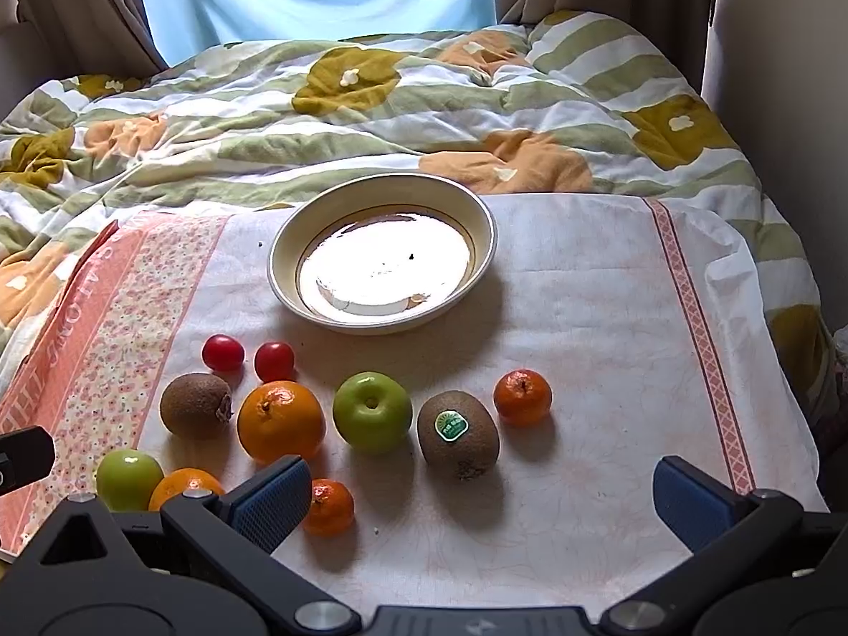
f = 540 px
Which half of the photo would you search to find the brown fuzzy kiwi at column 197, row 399, left or right? Answer in JSON.
Answer: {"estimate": "left"}
Suppose someone pokes the brown fuzzy kiwi so it slides right in the picture; does it go away from the centre or toward the centre of the frame? Answer in JSON.
Answer: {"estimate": "toward the centre"}
